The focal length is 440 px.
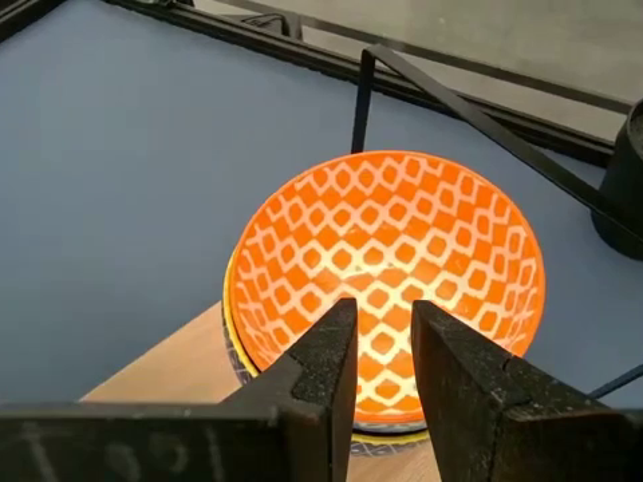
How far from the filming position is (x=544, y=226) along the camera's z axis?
1.258 feet

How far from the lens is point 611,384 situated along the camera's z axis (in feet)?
0.727

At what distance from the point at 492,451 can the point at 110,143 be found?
470 millimetres

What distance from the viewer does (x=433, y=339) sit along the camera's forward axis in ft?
0.286

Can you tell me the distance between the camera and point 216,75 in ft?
1.656

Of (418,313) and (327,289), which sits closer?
(418,313)

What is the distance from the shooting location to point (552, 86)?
1.818m

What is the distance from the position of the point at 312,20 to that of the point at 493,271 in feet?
7.477

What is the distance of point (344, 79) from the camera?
48.9 cm

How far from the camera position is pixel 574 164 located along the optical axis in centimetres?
42.5

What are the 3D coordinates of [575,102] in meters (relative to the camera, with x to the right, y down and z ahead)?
(1.068, -0.583, 1.763)

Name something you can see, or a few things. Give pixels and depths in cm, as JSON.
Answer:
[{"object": "orange bowl", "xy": [382, 283], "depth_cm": 20.2}]

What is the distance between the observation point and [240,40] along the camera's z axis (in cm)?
53.0

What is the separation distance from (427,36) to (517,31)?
0.438m

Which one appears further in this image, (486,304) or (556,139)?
(556,139)

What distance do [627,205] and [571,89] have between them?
71.65 inches

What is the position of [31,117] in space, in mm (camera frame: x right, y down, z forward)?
(-304, -130, 473)

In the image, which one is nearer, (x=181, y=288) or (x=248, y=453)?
(x=248, y=453)
